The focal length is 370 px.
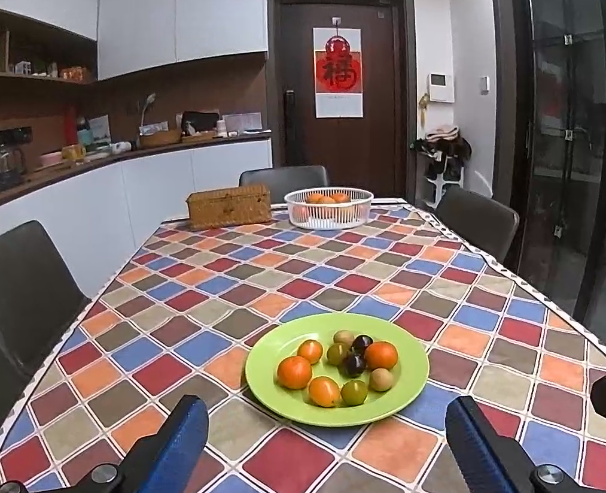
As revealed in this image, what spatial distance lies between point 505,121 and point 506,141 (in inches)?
4.36

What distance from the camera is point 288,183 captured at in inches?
57.54

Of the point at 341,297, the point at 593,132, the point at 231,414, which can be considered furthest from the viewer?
the point at 593,132

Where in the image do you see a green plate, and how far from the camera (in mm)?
(271, 384), 391 mm

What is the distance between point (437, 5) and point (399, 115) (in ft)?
2.984

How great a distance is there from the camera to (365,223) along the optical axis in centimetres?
104.8

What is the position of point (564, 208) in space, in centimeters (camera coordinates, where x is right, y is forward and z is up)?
(128.1, 149.0, 23.9)

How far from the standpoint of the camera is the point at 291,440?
0.326m

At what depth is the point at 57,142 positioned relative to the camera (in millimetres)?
1824

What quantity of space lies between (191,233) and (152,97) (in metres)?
1.511

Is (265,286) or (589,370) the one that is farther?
(265,286)

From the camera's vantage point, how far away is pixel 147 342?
0.515 meters

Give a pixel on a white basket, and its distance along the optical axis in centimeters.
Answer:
(329, 217), 100.2 centimeters

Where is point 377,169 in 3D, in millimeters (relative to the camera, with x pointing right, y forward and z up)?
(528, 2604, 570)

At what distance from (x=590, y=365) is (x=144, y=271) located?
88.9cm

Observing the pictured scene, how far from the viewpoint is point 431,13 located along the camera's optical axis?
2.097 m

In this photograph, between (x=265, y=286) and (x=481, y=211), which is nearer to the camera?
(x=265, y=286)

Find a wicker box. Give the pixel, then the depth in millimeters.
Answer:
(230, 206), 1085 millimeters

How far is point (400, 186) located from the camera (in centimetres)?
257.4

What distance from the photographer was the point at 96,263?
1.532 m
